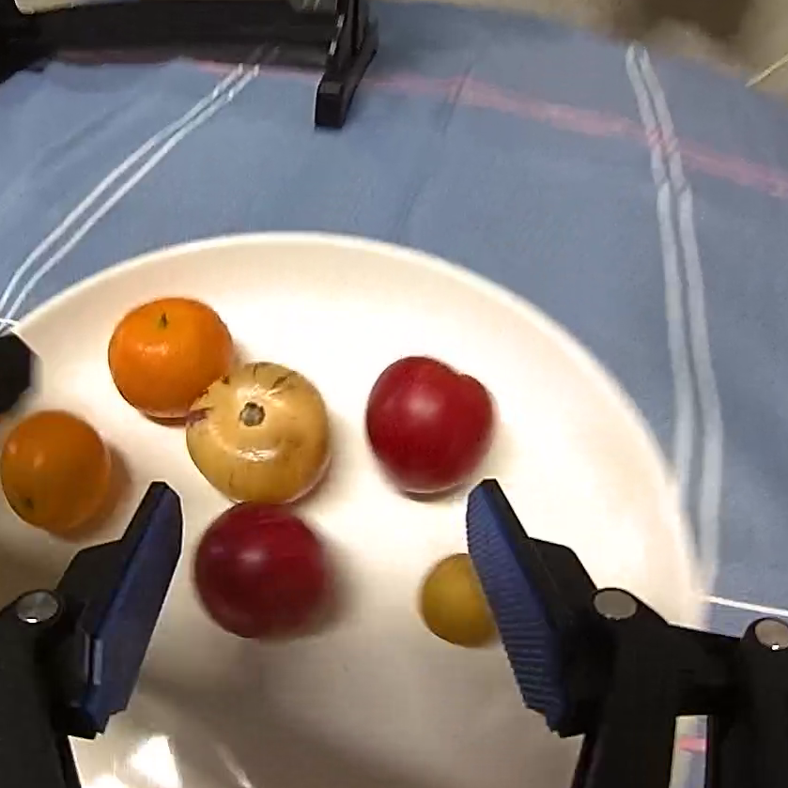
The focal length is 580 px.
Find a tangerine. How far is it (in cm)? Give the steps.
Pixel: (168, 355)
Edges: (123, 398), (211, 308)
Size in the image = sqrt((211 - 123)**2 + (398 - 308)**2) = 126 px
Physical size ~ 4.4 cm
Distance from the camera = focal length * physical size / size in the image = 580 * 4.4 / 126 = 20.3 cm
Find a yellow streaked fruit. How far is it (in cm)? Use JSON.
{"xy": [257, 430], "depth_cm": 16.9}
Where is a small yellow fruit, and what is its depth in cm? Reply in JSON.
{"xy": [455, 599], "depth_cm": 14.3}
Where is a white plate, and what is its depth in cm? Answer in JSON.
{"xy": [522, 375], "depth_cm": 19.4}
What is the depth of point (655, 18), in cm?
74.1
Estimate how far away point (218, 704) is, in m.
0.144
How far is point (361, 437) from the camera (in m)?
0.200
